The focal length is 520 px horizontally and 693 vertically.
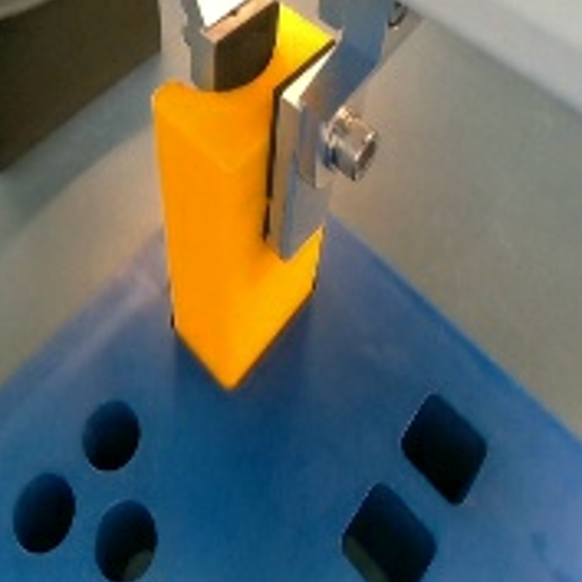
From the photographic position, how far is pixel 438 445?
0.641 ft

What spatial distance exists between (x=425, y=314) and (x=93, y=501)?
0.413 feet

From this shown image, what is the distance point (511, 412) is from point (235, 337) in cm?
9.7

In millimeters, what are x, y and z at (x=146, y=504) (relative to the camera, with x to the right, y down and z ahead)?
(-45, 50, 154)

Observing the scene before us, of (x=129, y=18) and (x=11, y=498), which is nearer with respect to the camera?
(x=11, y=498)

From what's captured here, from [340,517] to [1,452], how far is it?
10.8 centimetres

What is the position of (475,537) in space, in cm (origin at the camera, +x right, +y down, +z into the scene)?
(5.6, 5.7, 16.4)

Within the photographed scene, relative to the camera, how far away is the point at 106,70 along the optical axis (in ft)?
0.960

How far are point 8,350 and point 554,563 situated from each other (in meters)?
0.220

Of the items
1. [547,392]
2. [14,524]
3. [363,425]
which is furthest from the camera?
[547,392]

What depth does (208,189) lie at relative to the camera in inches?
4.90

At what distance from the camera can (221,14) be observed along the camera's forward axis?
0.123 metres

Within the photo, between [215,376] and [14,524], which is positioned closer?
[14,524]

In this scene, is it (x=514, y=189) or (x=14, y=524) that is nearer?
(x=14, y=524)

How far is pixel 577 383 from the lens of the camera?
25.2 centimetres

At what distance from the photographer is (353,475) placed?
0.167 m

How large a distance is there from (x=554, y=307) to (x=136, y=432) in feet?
0.682

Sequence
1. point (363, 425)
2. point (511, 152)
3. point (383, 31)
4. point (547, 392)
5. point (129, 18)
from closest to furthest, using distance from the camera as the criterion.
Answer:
1. point (383, 31)
2. point (363, 425)
3. point (547, 392)
4. point (129, 18)
5. point (511, 152)

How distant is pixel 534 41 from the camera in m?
0.066

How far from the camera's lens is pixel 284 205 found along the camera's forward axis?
127 mm

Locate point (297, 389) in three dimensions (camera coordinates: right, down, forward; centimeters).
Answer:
(0.2, 2.5, 17.8)

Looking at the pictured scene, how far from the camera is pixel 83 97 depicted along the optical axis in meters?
0.287

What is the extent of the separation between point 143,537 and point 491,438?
12.1 centimetres
